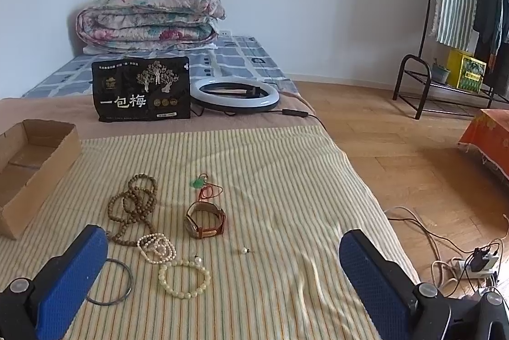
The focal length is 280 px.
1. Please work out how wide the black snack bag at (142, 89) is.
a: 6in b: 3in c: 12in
a
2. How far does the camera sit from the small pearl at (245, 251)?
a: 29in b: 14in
b
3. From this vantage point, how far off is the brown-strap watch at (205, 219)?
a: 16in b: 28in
a
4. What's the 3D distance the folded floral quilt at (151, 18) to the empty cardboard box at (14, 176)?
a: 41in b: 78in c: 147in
a
